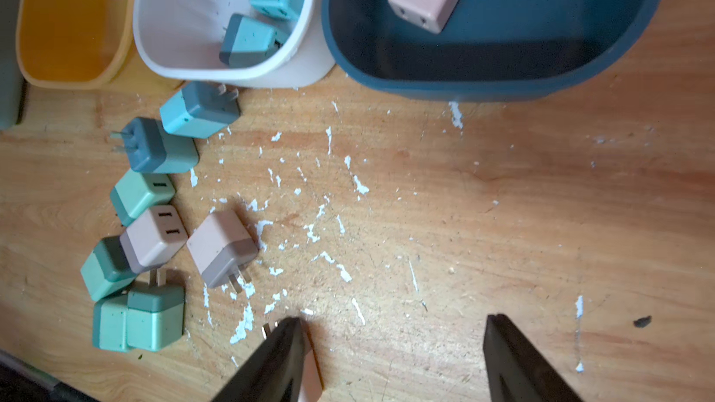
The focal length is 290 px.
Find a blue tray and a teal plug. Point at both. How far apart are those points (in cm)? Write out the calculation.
Blue tray: pixel (554, 9), depth ≈ 19.1 cm
Teal plug: pixel (107, 274), depth ≈ 27.6 cm
Difference in the image plane ≈ 42.0 cm
Depth difference = 27.6 - 19.1 = 8.5 cm
Straight-line distance = sqrt(difference in the image plane^2 + depth difference^2) = sqrt(42.0^2 + 8.5^2) = 42.9 cm
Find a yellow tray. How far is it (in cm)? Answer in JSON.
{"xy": [75, 47], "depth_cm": 31.0}
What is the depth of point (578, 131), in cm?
18.5
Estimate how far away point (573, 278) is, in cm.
18.1
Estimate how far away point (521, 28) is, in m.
0.20
